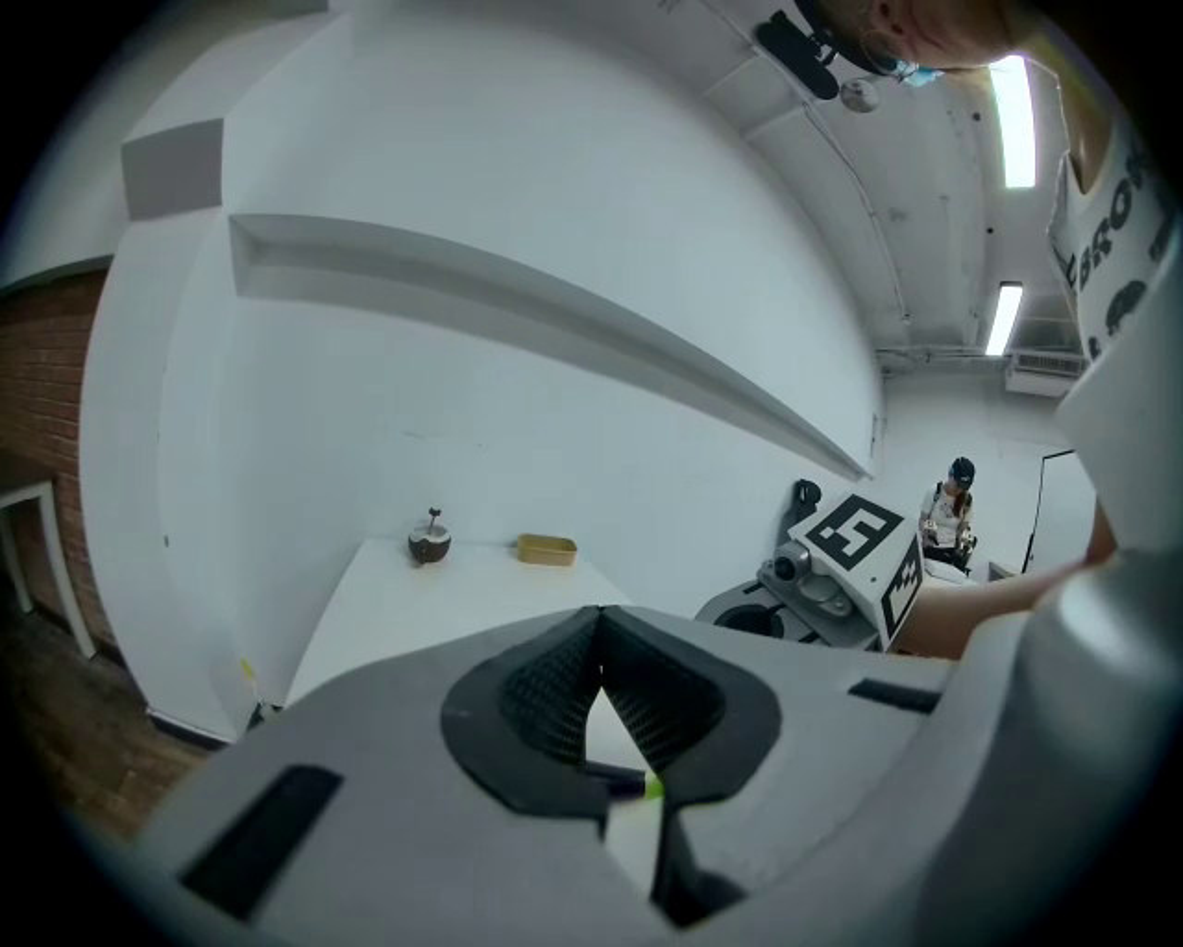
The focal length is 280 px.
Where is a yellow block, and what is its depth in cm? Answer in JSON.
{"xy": [544, 548], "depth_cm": 81.6}
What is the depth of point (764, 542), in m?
1.641
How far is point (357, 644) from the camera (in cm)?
29.5
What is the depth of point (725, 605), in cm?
19.1
